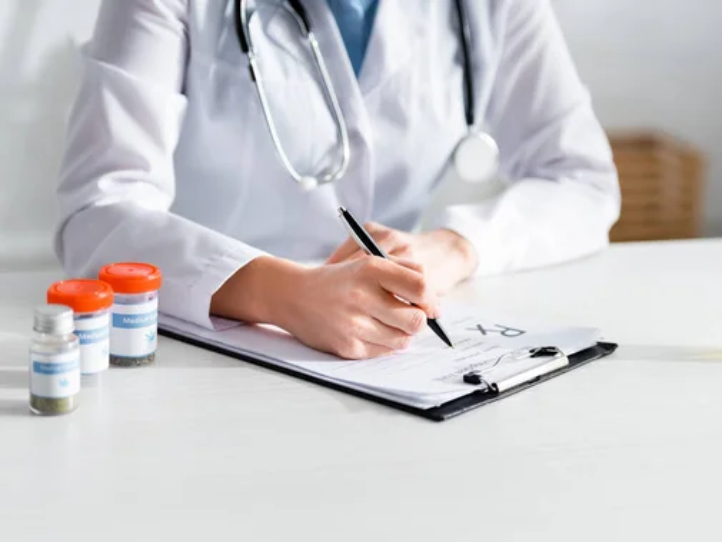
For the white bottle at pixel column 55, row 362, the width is 1.2 inches.
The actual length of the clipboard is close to 11.6 inches.
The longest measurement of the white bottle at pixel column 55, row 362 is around 2.7 inches.
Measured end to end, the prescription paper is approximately 11.9 inches.
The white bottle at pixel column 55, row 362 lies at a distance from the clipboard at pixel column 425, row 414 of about 9.3 inches.
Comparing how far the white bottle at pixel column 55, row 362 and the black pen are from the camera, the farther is the black pen.
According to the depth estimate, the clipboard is 44.7 inches from the camera.
